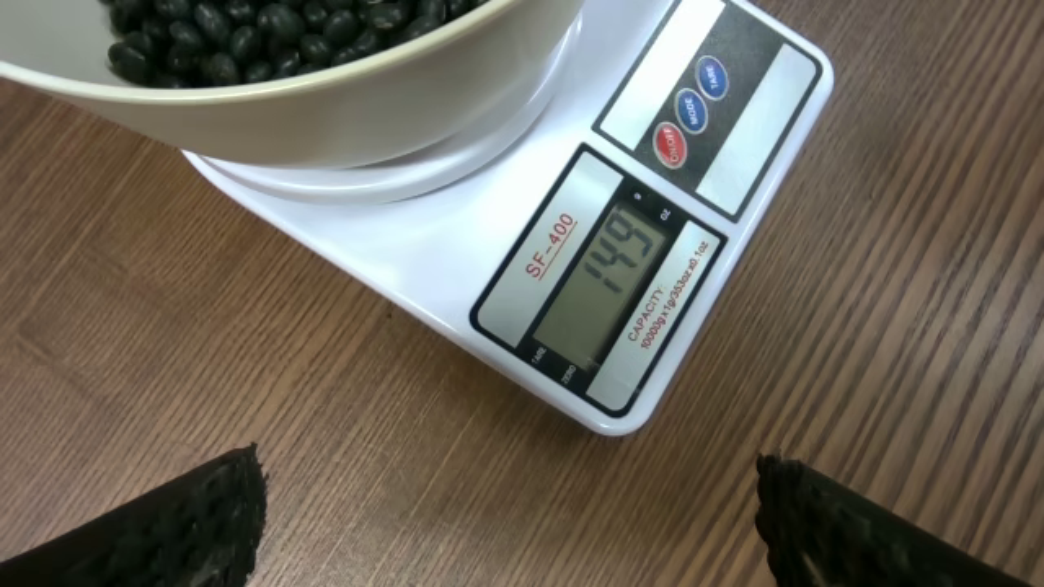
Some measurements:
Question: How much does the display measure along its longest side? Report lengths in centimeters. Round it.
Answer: Approximately 5 cm

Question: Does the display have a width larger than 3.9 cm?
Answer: Nope

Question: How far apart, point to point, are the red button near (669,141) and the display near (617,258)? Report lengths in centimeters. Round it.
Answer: Approximately 4 cm

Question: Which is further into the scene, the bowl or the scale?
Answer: The scale

